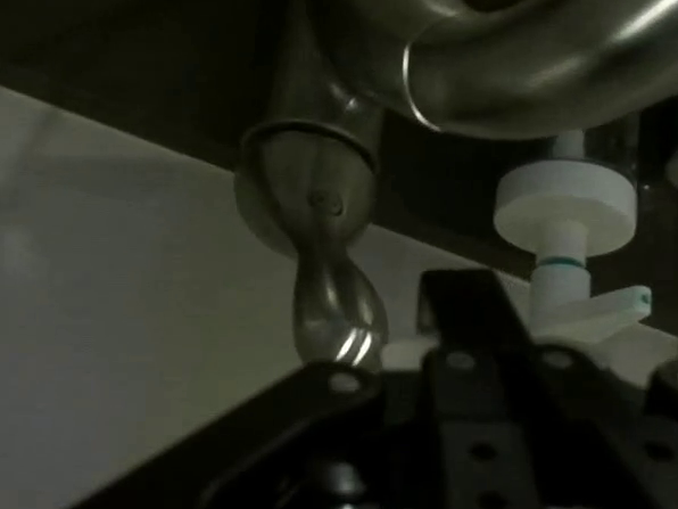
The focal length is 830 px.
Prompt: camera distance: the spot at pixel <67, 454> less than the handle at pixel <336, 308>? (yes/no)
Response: No

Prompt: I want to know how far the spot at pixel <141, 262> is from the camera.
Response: 38.1 centimetres

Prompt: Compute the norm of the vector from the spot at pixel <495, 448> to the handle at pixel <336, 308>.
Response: 12.3 centimetres

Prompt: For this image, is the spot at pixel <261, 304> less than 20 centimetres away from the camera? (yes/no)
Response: No

